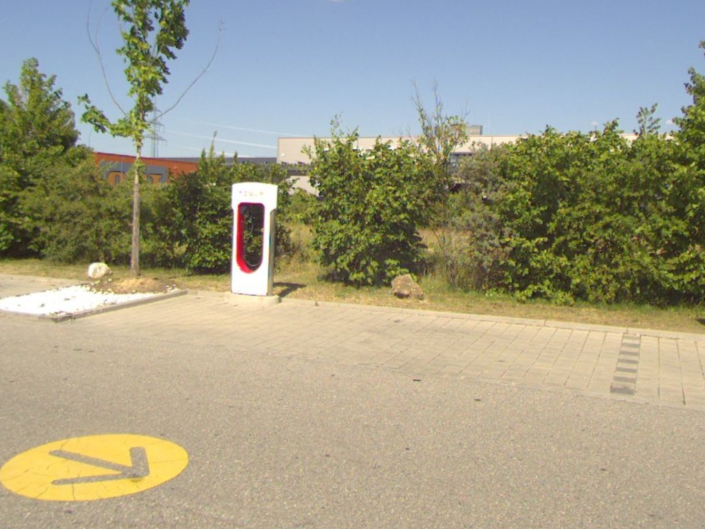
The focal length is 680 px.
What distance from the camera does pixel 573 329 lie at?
28.3 feet

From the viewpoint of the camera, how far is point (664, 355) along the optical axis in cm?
745

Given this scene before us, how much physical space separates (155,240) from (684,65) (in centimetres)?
1089

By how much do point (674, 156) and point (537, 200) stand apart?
212 centimetres

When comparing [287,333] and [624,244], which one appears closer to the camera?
[287,333]

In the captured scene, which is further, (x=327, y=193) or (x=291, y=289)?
(x=327, y=193)

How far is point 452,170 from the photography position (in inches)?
453

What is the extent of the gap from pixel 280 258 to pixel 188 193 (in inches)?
92.1

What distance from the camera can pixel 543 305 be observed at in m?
10.3

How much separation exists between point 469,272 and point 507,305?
242 cm

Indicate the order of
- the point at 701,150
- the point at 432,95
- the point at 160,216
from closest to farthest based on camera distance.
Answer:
the point at 701,150 → the point at 432,95 → the point at 160,216

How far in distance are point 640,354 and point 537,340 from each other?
115 cm

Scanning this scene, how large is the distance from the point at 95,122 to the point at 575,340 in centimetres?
917

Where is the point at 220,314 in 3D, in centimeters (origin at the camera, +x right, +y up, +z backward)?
(-182, -65, -931)

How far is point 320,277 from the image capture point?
1290 cm

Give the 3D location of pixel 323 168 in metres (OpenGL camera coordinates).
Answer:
(-0.57, 1.80, -13.05)

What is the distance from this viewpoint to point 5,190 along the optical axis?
15797mm

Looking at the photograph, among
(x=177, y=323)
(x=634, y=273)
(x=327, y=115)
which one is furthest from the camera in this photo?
(x=327, y=115)

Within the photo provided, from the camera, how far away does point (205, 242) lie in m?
13.6

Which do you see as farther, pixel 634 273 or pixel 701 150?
pixel 634 273

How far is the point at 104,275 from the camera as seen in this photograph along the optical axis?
39.9 ft

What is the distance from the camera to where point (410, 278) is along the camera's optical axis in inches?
431

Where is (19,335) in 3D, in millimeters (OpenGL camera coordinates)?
(-3740, -759, -7563)
